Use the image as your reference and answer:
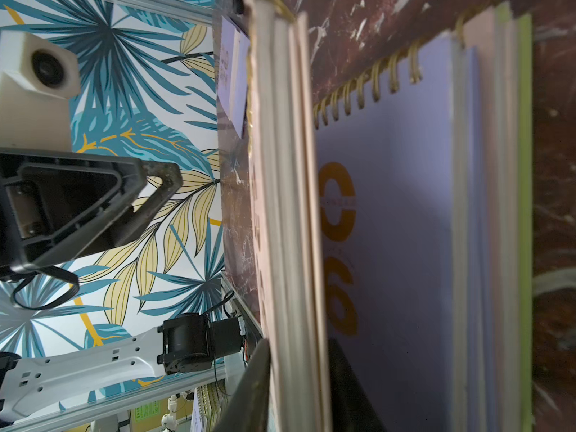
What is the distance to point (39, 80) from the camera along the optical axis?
16.2cm

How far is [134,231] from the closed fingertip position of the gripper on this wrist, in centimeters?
15.7

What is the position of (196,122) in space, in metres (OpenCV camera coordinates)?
(-0.279, -0.265, 0.746)

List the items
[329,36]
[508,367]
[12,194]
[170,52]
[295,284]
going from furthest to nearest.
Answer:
[170,52] → [329,36] → [12,194] → [508,367] → [295,284]

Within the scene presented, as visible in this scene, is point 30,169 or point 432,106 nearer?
point 432,106

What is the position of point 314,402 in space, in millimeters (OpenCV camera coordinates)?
(7, 47, 66)

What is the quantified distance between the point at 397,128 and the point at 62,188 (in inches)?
7.60

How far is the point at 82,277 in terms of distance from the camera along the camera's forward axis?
25.52 inches

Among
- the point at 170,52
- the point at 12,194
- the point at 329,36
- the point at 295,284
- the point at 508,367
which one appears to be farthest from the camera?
the point at 170,52

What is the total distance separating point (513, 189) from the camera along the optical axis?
81 millimetres

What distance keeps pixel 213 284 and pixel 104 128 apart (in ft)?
1.652

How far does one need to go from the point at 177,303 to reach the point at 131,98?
1.839 feet

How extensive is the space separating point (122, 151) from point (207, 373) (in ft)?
2.187

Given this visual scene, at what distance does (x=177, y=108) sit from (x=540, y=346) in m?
0.836

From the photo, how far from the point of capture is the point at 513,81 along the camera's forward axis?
0.260 ft

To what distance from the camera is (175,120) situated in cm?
72.3

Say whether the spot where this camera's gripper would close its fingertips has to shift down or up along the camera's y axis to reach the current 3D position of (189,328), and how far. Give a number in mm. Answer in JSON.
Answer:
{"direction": "down", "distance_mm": 137}

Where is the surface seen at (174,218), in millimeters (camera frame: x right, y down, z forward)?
(-334, 7, 732)

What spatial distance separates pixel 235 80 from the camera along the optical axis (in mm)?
446

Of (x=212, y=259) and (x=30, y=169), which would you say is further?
(x=212, y=259)

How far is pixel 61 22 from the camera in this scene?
2.014 ft

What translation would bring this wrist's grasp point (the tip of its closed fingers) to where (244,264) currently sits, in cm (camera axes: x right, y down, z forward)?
(-9.3, 4.4, 41.2)

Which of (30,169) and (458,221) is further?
(30,169)

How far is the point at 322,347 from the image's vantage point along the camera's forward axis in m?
0.065

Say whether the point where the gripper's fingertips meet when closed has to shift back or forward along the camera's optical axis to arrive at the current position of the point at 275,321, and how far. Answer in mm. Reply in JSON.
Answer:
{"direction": "back", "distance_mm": 33}

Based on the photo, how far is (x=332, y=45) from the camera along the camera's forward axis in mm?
195

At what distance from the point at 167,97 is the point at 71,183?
2.178 ft
